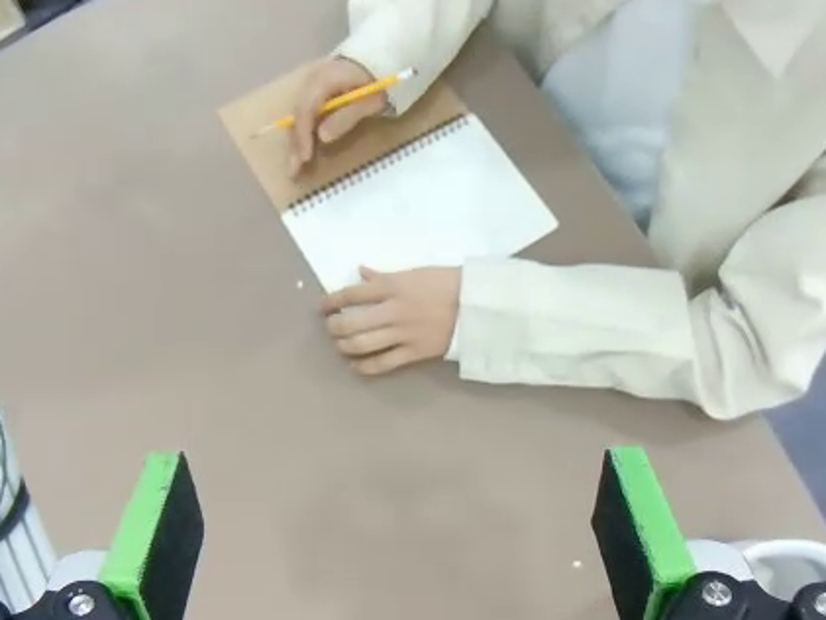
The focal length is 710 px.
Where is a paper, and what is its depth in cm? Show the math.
Pixel: (448, 203)
Edges: (317, 276), (516, 170)
Span in the image = sqrt((516 - 317)^2 + (276 - 170)^2) = 225 px
Actual span: about 20.6 cm
Depth = focal length * actual span / span in the image = 710 * 20.6 / 225 = 65.0 cm
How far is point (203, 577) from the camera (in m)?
0.514
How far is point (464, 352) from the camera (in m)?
0.545
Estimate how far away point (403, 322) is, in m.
0.546
